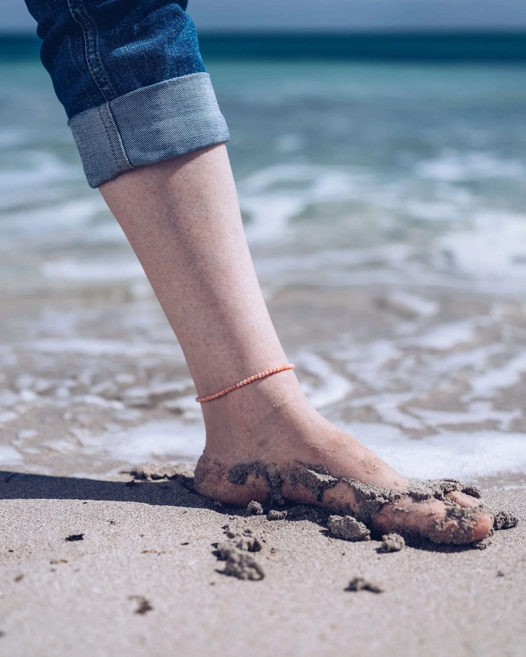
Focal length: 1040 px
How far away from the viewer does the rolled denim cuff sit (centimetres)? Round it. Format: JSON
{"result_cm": 80}
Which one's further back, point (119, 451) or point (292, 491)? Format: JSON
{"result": "point (119, 451)"}
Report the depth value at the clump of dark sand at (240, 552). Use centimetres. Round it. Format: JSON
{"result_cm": 76}
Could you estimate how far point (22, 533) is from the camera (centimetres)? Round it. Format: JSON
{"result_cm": 80}
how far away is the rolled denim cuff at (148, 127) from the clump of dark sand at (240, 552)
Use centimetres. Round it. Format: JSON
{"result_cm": 33}
